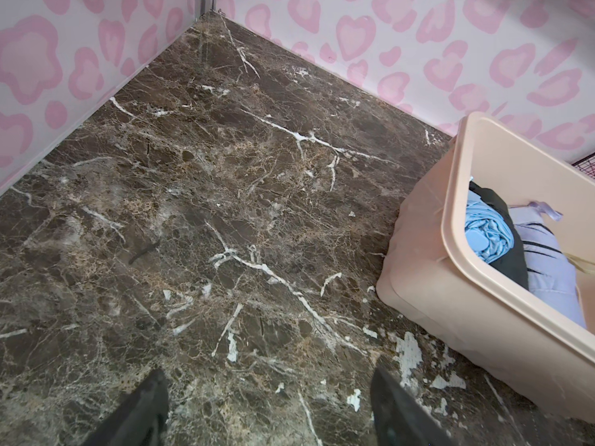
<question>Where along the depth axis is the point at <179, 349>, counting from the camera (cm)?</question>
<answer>I'd say 24.5 centimetres.</answer>
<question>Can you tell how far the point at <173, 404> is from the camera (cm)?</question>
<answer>That's 22.4 centimetres.</answer>
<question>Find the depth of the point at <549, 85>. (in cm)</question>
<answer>Close to 51.5 centimetres.</answer>
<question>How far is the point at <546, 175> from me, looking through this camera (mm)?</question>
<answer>Roughly 345 millimetres.</answer>
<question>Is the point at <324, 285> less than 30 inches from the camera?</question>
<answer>yes</answer>
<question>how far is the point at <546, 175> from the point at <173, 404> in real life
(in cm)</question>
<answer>45.6 centimetres or so.</answer>
